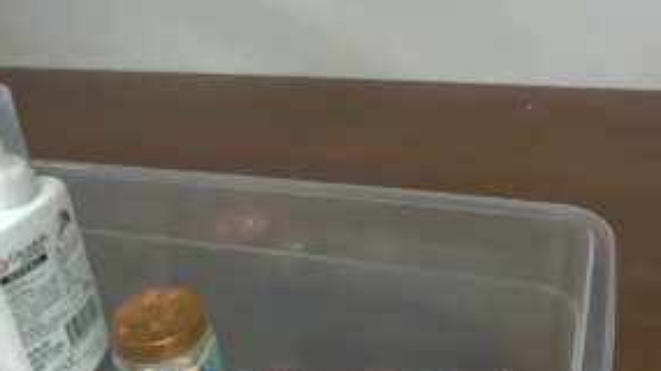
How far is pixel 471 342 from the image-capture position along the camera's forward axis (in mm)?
306

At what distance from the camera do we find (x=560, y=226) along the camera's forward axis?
265 millimetres

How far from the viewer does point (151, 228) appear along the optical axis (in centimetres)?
34.3

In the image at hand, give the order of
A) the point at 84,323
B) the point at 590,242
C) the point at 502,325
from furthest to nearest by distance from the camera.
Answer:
the point at 84,323
the point at 502,325
the point at 590,242

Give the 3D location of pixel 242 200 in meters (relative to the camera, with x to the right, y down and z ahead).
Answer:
(-0.037, 0.006, 0.319)

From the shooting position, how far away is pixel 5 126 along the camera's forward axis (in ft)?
0.99

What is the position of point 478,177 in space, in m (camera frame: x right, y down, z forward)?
(0.097, -0.005, 0.496)

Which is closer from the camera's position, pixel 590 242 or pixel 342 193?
pixel 590 242

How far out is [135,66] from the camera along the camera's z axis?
0.75m

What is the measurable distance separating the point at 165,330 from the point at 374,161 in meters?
0.26

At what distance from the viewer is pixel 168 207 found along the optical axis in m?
0.34

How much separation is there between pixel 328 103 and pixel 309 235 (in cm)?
32.9

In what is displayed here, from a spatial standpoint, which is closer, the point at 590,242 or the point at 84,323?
the point at 590,242

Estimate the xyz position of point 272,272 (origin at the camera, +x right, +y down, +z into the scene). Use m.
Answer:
(-0.025, 0.038, 0.331)

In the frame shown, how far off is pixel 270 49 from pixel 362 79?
9.1 centimetres

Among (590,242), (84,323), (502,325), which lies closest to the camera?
(590,242)

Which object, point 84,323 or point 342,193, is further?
point 84,323

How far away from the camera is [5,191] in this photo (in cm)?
30.4

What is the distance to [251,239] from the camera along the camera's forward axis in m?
0.33

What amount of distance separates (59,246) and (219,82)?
0.39 metres

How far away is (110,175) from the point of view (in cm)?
33.8

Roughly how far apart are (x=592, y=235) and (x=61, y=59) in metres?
0.65

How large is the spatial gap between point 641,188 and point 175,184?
0.962 ft
